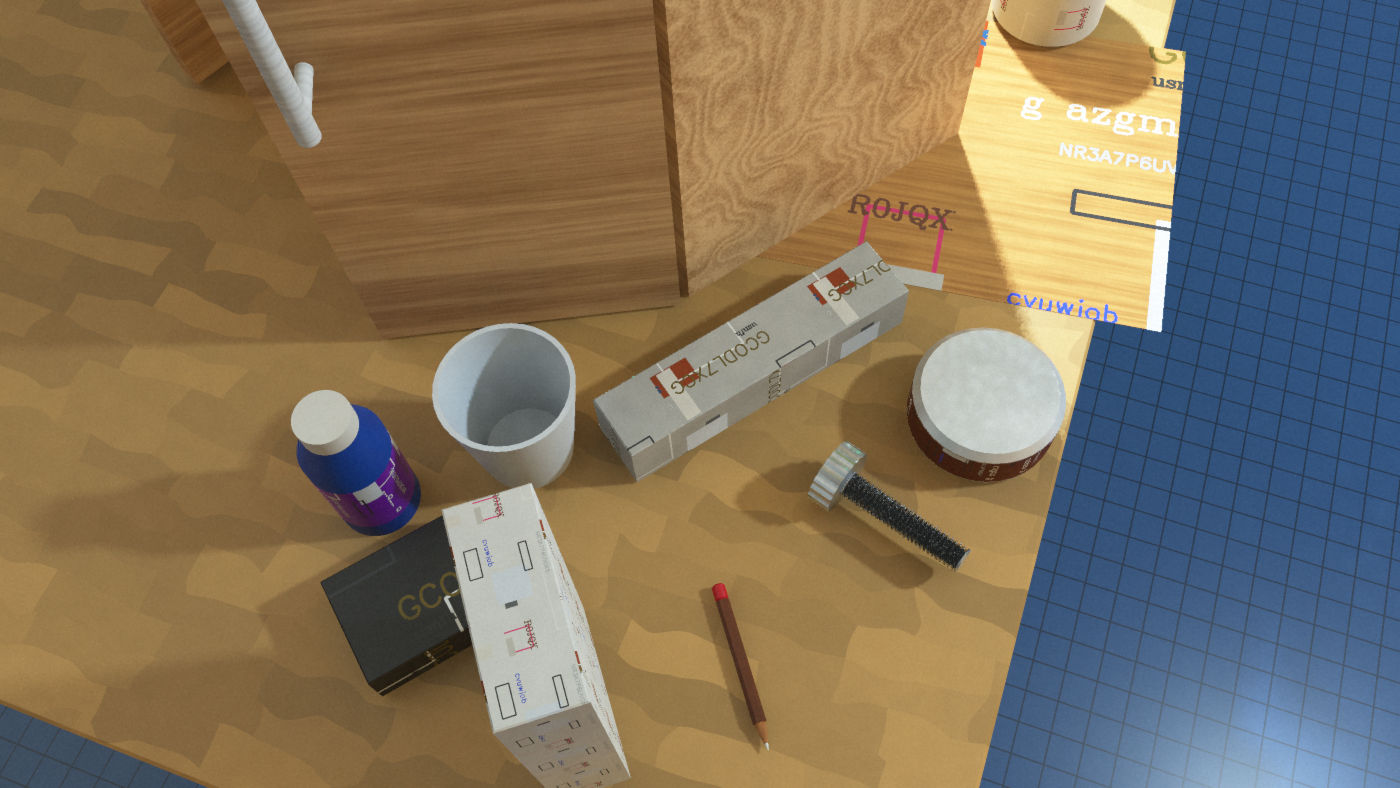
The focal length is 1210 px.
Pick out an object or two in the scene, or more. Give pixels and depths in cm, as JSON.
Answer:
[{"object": "box", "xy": [750, 360], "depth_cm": 68.0}, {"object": "cup", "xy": [510, 402], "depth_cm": 70.2}]

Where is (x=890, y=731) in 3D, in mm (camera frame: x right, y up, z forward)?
(99, -175, 624)

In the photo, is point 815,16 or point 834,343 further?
point 834,343

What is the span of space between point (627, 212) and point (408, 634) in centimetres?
25.0

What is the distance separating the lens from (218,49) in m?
0.826

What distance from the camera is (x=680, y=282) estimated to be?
74.4 cm

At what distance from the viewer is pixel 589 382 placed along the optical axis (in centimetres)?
72.1

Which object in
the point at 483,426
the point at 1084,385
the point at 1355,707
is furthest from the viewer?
the point at 1084,385

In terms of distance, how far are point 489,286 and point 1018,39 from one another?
407 millimetres

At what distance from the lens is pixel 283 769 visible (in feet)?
2.054

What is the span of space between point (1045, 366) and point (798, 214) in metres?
0.179

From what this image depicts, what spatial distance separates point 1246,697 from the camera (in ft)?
4.550

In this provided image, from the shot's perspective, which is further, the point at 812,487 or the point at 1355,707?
the point at 1355,707

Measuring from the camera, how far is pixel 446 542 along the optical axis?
2.128ft

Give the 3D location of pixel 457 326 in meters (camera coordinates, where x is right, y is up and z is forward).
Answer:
(-0.147, 0.041, 0.732)

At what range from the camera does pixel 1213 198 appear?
1.694 meters

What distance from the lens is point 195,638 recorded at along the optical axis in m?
0.659

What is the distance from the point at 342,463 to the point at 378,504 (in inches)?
1.87
